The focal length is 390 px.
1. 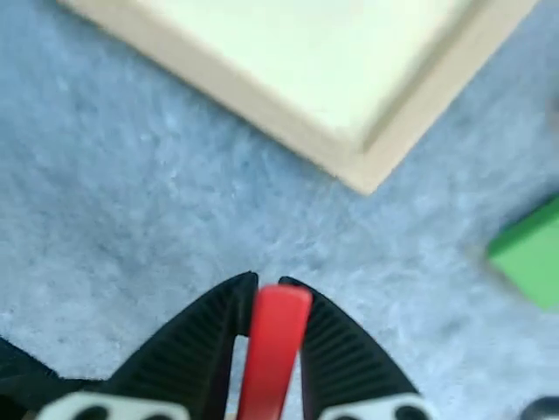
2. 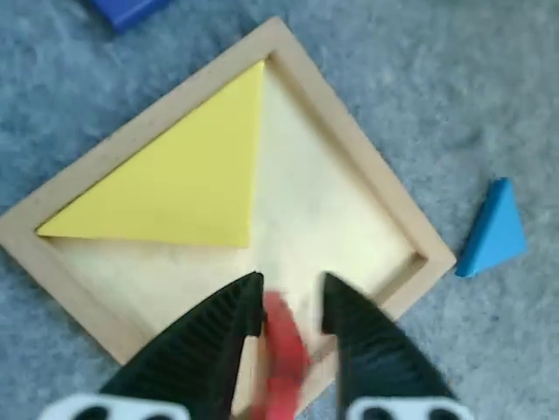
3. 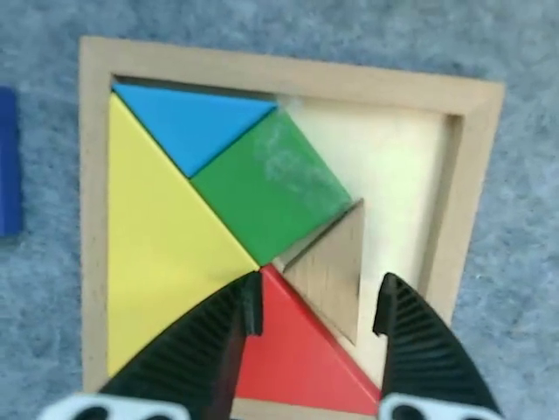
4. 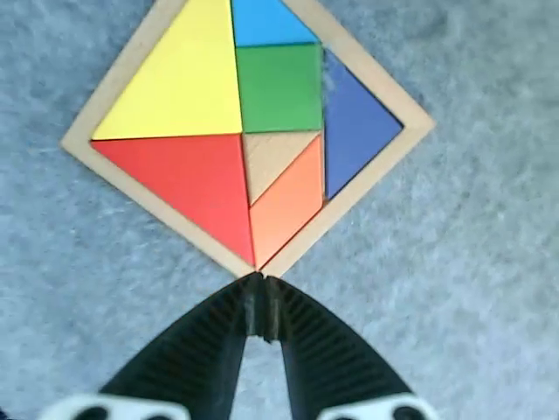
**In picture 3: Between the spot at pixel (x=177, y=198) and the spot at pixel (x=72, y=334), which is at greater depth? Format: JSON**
{"value": "spot at pixel (x=72, y=334)"}

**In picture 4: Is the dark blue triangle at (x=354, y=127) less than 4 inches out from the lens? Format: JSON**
{"value": false}

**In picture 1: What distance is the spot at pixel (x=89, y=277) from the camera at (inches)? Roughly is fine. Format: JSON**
{"value_in": 6}

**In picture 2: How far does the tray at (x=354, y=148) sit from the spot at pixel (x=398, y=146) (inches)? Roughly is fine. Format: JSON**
{"value_in": 1}

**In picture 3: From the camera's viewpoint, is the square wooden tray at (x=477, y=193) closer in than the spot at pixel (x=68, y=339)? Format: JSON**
{"value": true}

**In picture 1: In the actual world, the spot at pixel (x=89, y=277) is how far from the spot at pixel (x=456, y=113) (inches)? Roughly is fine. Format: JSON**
{"value_in": 6}

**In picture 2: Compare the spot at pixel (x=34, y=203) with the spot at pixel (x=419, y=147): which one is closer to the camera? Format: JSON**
{"value": "spot at pixel (x=34, y=203)"}

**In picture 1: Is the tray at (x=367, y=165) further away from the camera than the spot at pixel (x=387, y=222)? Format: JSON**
{"value": false}

